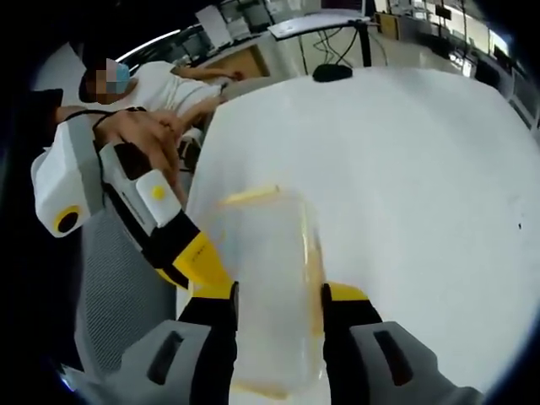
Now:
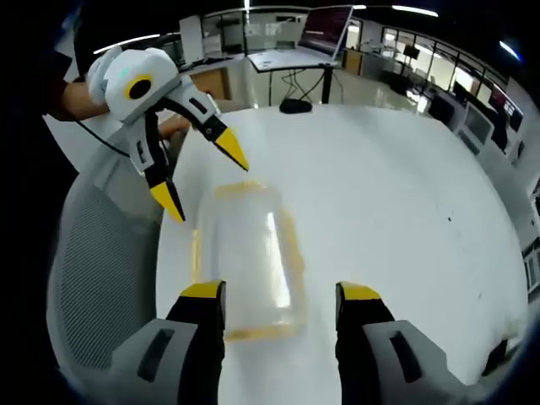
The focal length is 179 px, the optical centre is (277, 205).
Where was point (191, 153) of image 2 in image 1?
[216, 143]
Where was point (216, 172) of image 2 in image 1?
[239, 164]
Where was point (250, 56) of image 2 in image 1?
[271, 27]
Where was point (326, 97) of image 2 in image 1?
[368, 60]
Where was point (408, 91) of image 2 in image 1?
[451, 54]
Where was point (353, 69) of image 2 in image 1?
[391, 34]
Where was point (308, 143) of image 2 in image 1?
[351, 117]
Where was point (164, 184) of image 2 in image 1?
moved
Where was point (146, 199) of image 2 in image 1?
hidden
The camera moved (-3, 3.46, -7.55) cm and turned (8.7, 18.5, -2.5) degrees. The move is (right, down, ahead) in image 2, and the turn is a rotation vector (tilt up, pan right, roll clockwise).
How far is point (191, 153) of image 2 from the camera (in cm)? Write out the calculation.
Match in image 1: (216, 143)
Lens distortion: too large to triangulate
Depth by eye ≈ 38.6 cm
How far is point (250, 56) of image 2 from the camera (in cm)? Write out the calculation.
Match in image 1: (271, 27)
Lens distortion: too large to triangulate
Depth by eye ≈ 54.5 cm
